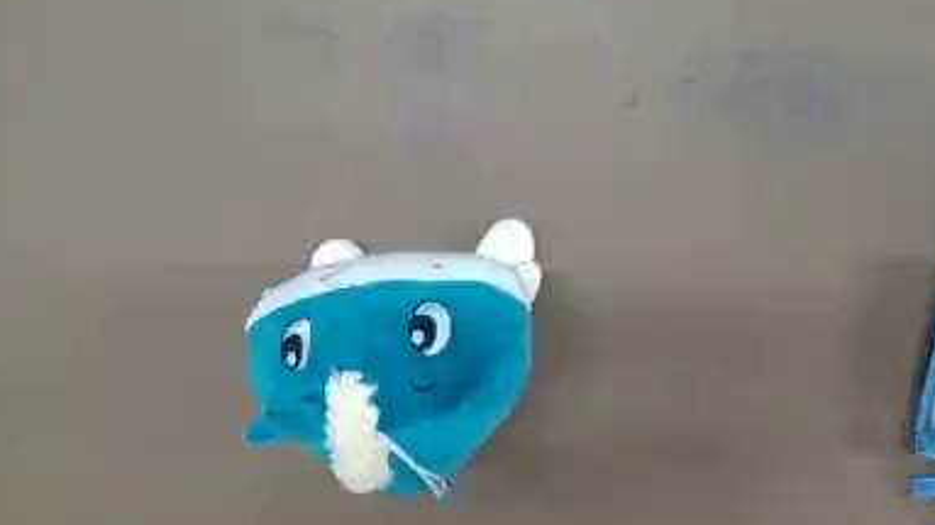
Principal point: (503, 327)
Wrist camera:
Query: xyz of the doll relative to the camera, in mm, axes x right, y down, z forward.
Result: [-48, 18, 410]
